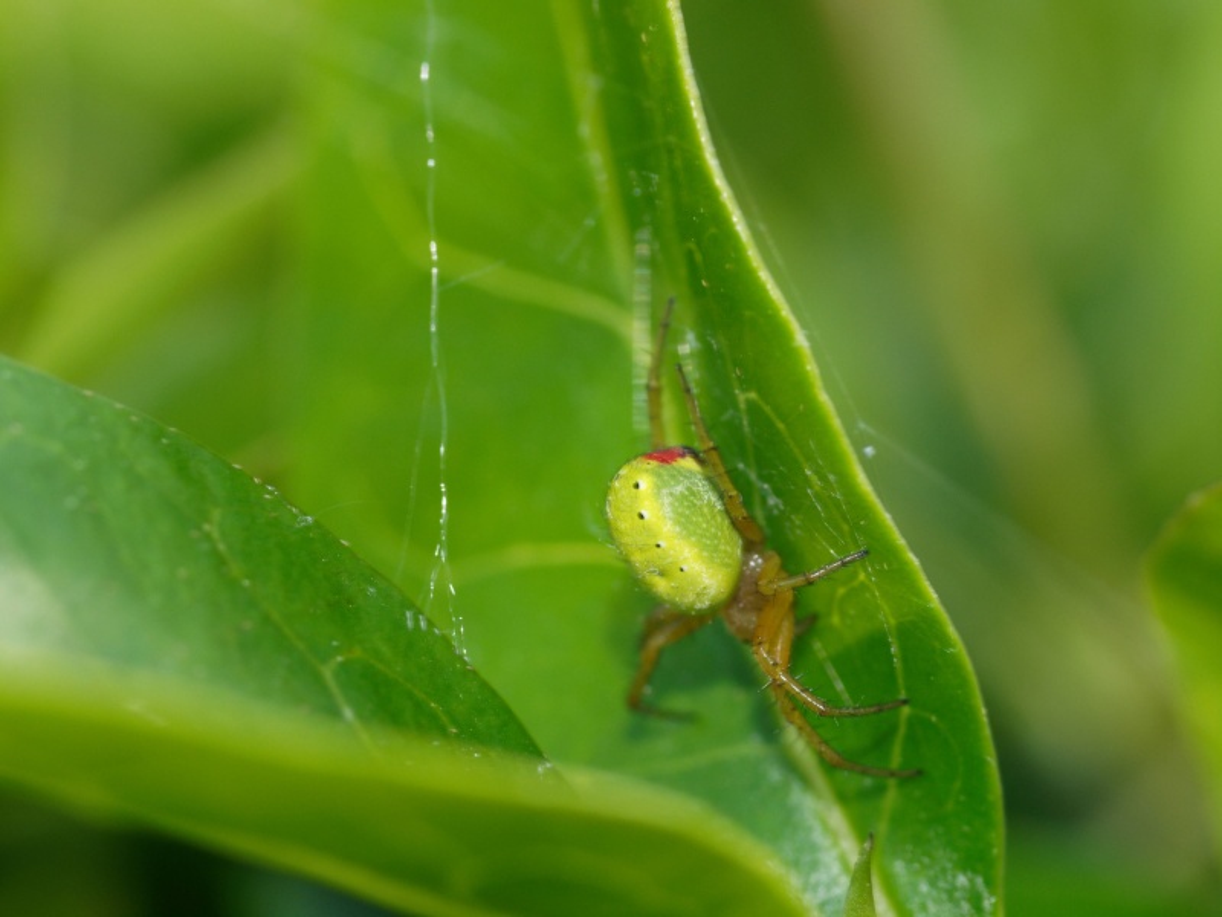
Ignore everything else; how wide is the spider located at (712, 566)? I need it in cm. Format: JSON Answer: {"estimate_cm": 0.6}
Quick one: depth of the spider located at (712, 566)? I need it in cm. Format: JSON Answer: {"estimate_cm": 5.4}
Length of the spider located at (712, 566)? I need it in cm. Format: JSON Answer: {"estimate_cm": 1.3}
